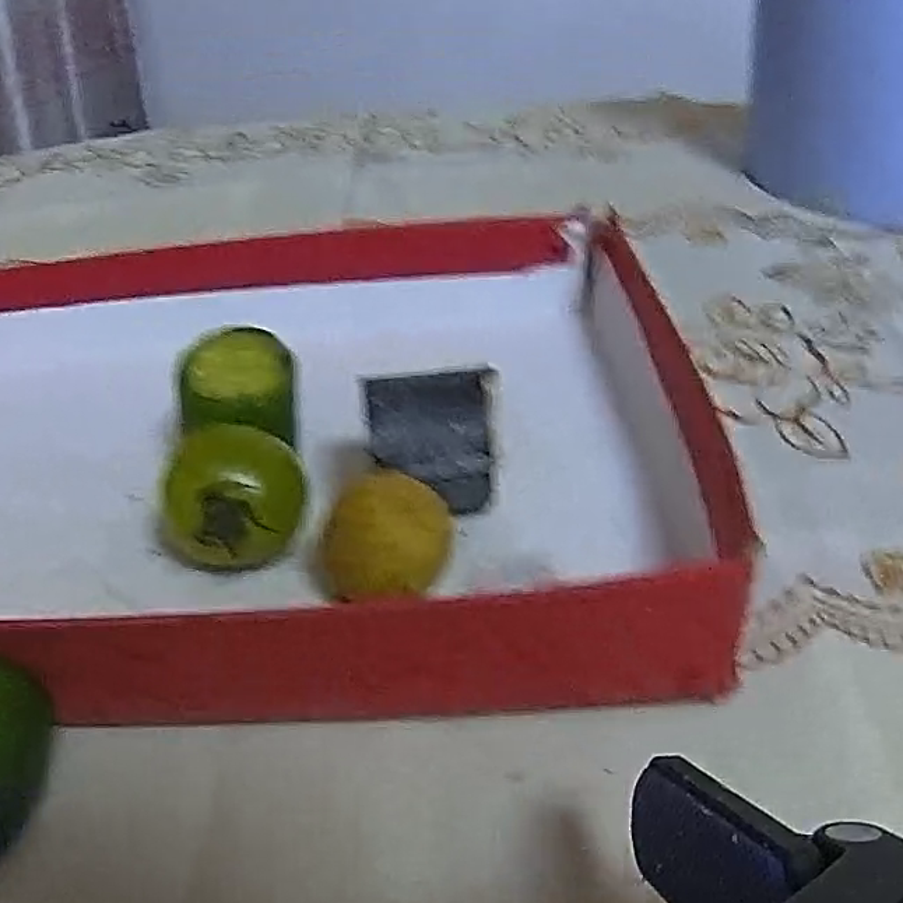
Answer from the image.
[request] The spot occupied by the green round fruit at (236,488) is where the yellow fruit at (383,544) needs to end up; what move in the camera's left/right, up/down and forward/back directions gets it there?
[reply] 3.2 cm left; 1.2 cm up; 1.4 cm forward.
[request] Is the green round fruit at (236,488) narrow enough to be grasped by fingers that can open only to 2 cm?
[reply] No.
